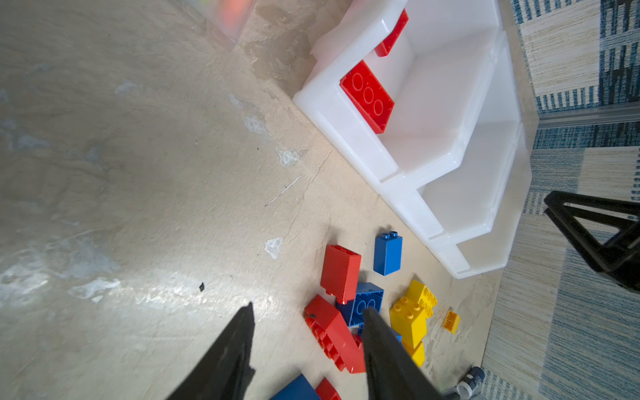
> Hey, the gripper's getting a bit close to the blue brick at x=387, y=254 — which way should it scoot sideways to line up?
Right
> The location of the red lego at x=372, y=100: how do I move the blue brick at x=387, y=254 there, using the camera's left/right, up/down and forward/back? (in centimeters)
Left by 3.4 centimetres, up by 14.1 centimetres, back by 5.7 centimetres
